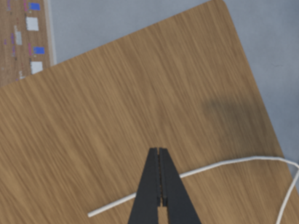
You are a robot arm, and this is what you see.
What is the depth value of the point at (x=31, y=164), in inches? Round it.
approximately 7 in
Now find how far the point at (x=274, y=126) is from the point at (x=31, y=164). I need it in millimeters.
approximately 290 mm
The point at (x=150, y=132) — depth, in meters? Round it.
approximately 0.23 m
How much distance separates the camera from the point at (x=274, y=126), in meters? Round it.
approximately 0.32 m
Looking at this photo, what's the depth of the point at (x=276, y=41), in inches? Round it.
approximately 13 in
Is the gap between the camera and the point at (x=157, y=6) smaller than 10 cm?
no
